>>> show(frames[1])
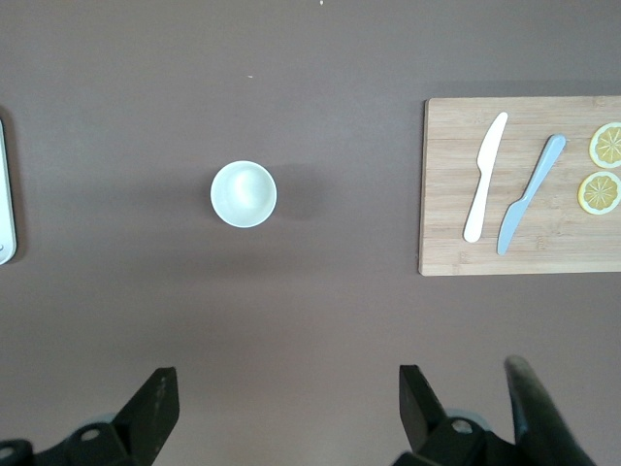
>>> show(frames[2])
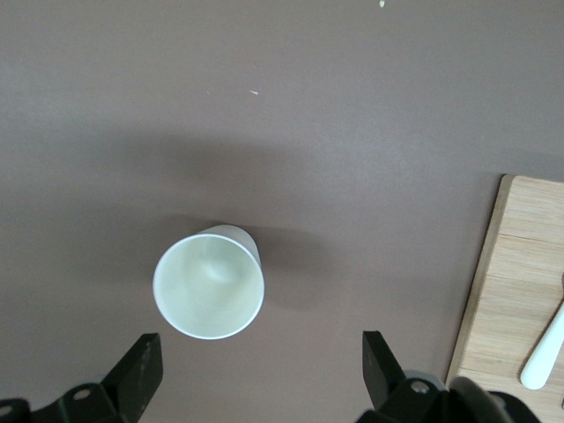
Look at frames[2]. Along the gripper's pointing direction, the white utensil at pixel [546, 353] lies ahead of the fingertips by 13 centimeters.
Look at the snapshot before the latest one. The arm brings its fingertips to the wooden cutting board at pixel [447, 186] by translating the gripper 19 centimeters right, 8 centimeters up and 35 centimeters forward.
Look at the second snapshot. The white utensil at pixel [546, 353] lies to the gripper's right.
